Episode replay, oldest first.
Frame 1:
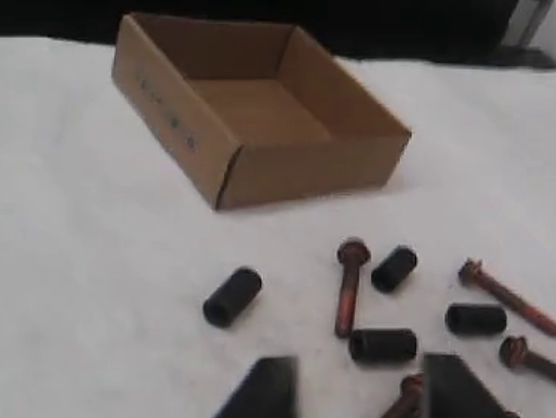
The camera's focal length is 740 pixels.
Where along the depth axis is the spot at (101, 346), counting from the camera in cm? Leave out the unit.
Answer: 34.3
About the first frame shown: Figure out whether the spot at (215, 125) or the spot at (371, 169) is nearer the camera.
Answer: spot at (215, 125)
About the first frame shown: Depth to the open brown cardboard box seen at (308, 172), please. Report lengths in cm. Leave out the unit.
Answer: 47.3
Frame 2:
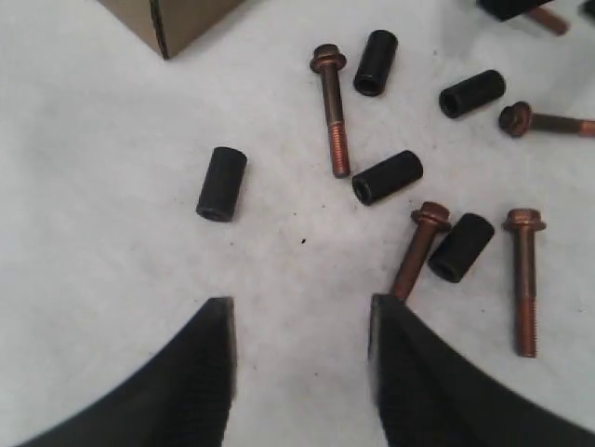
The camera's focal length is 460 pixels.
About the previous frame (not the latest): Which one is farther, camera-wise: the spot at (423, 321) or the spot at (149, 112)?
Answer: spot at (149, 112)
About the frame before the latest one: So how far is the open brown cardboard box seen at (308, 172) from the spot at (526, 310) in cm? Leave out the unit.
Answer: 16.2
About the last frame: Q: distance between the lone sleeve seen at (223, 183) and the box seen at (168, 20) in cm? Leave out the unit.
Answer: 8.5
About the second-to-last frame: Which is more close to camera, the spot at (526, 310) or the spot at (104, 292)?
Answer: spot at (104, 292)
